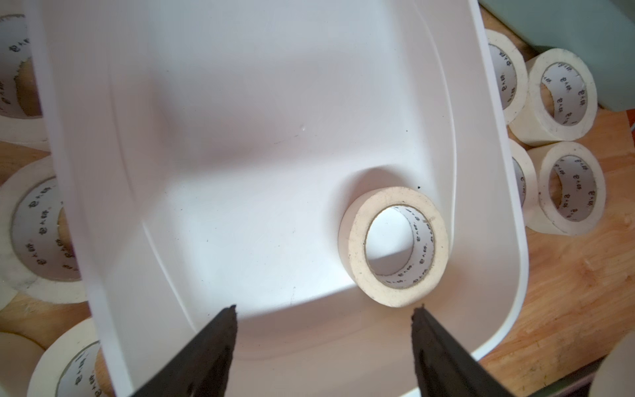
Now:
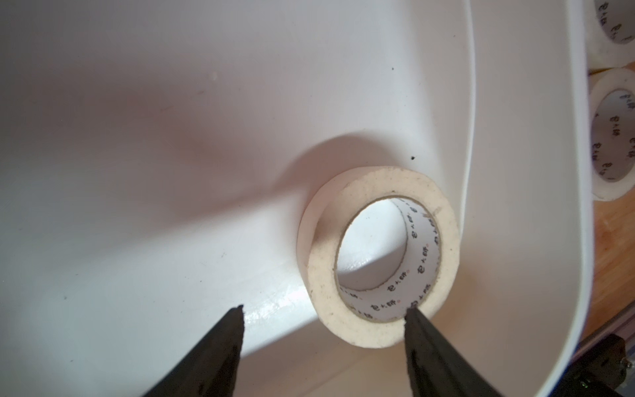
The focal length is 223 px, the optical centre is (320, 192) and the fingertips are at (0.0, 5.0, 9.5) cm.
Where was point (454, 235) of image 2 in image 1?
[444, 237]
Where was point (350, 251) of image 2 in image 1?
[374, 243]
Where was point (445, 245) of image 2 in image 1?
[437, 243]
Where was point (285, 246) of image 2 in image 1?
[331, 232]
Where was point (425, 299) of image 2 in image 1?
[423, 278]
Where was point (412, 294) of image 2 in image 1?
[415, 276]
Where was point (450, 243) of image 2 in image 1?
[441, 242]
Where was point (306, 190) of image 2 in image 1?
[347, 199]
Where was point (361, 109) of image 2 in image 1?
[386, 152]
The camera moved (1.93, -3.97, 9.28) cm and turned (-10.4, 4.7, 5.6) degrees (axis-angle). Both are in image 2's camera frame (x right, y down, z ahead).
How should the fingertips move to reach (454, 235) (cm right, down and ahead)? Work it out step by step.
Same point in image 1: (444, 237)
Lens distortion: small
With the camera's turn undone = (444, 237) rotated by (10.4, -4.7, -5.6) degrees = (421, 184)
Parallax in y = 184 - 235 = -51 px
Pixels from centre = 184 - 192 = -8 px
Depth = (focal length * move down - pixels from centre * move ahead) / parallax = (223 * (-3.97) - (-8) * 9.28) / (-51) = (-885.31 - (-74.24)) / (-51) = -811.07 / (-51) = 15.9 cm
Right of the camera ≈ 9.6 cm
Down from the camera ≈ 2.9 cm
Offset = (right, down, depth) - fingertips = (9.6, 2.9, 15.9) - (0.0, 5.0, 9.5) = (9.6, -2.1, 6.4) cm
If I closed now, would that point be between the fingertips? no
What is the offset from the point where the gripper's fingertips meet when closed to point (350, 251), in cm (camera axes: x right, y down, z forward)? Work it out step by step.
Same point in image 1: (374, 243)
Lens distortion: small
With the camera's turn undone = (374, 243) rotated by (10.4, -4.7, -5.6) degrees = (357, 197)
Parallax in y = 197 - 251 = -54 px
Pixels from centre = 197 - 192 = 5 px
Depth = (focal length * move down - pixels from centre * move ahead) / parallax = (223 * (-3.97) - 5 * 9.28) / (-54) = (-885.31 - 46.4) / (-54) = -931.71 / (-54) = 17.3 cm
Right of the camera ≈ 2.3 cm
Down from the camera ≈ 4.3 cm
Offset = (right, down, depth) - fingertips = (2.3, 4.3, 17.3) - (0.0, 5.0, 9.5) = (2.3, -0.7, 7.8) cm
If I closed now, would that point be between the fingertips? no
